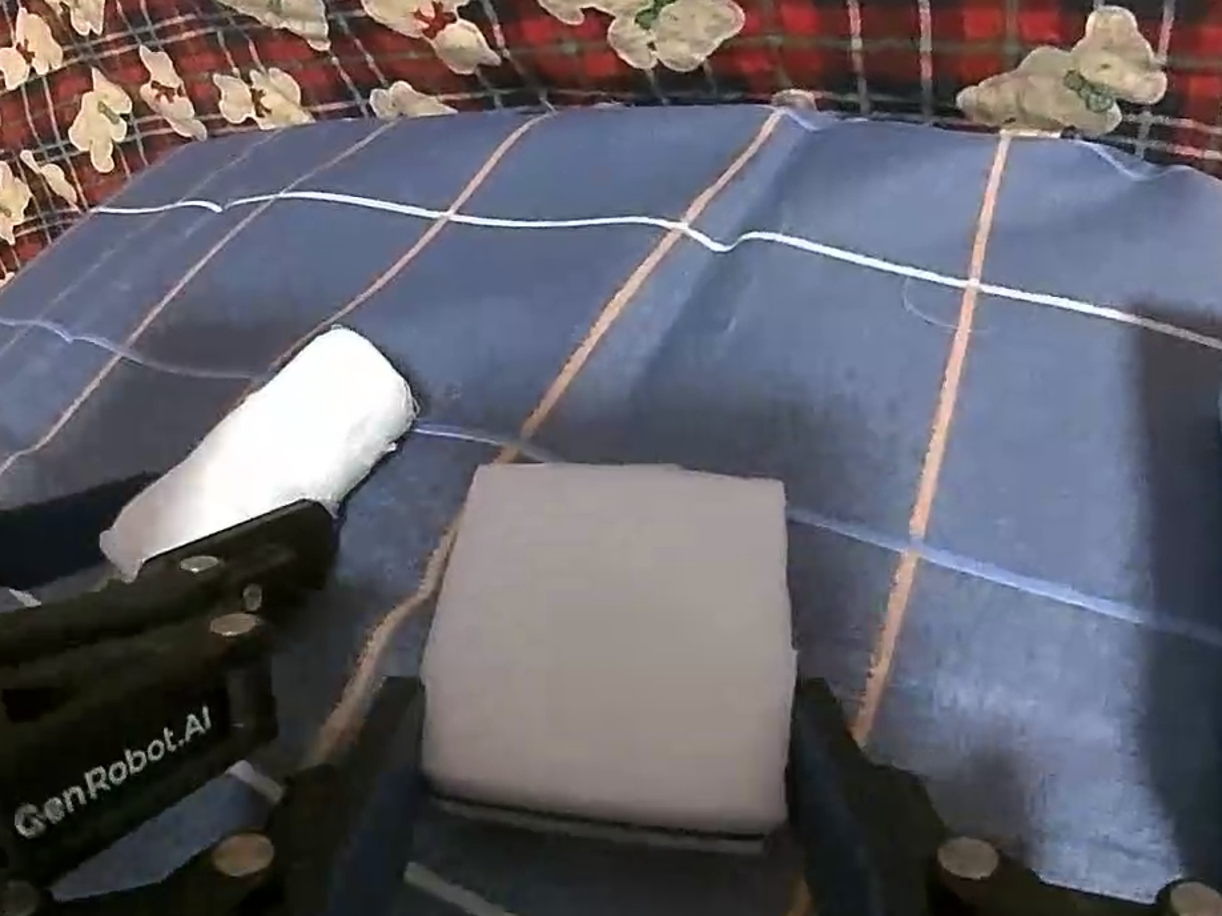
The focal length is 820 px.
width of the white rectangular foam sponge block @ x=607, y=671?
~54 millimetres.
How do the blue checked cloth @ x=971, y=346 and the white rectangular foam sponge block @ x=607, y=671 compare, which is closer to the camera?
The white rectangular foam sponge block.
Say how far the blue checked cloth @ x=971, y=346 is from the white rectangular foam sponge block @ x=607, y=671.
~129 millimetres.
